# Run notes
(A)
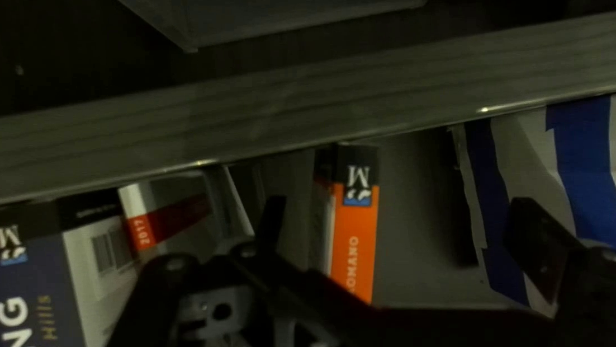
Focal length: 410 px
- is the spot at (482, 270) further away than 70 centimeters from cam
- no
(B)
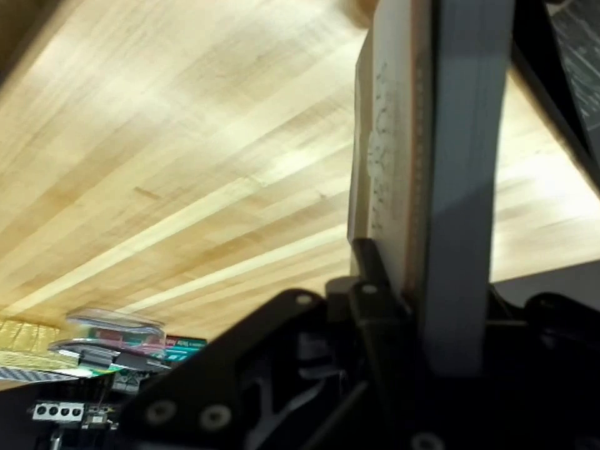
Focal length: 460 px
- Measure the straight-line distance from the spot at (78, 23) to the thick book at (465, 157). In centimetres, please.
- 25 centimeters
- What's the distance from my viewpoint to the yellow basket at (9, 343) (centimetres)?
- 81 centimeters
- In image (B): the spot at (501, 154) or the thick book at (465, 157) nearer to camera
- the thick book at (465, 157)
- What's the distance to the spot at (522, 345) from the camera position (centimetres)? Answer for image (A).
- 8 centimeters
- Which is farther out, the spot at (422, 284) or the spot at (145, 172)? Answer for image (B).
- the spot at (145, 172)
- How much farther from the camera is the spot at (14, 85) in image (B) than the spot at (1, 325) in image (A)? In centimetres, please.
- 17 centimeters
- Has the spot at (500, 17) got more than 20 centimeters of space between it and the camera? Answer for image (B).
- no
